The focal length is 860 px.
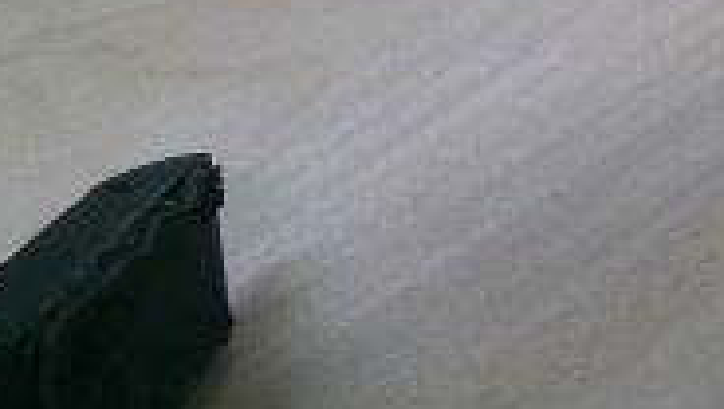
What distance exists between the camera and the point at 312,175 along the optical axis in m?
0.115

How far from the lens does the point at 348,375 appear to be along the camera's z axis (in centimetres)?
10.2

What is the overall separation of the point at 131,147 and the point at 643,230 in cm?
6.9

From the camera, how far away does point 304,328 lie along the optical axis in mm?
106

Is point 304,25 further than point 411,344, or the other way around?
point 304,25

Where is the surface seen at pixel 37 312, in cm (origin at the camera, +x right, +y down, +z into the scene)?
(-2.4, 0.8, 7.0)

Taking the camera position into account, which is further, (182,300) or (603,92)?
(603,92)

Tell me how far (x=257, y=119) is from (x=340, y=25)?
19 mm

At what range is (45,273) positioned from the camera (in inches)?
2.94

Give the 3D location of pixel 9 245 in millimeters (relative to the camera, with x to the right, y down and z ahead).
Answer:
(-44, 5, 116)

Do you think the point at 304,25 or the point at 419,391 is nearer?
the point at 419,391

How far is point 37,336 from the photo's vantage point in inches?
2.68

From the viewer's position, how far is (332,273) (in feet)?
0.356

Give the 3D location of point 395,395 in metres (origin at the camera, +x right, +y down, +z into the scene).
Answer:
(0.004, 0.022, 0.101)

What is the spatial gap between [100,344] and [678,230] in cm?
6.8

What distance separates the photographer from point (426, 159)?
113 mm

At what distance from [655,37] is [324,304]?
0.195 feet

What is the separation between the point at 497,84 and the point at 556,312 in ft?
0.110

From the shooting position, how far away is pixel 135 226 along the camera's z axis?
8.2 centimetres

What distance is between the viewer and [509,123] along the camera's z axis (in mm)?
114
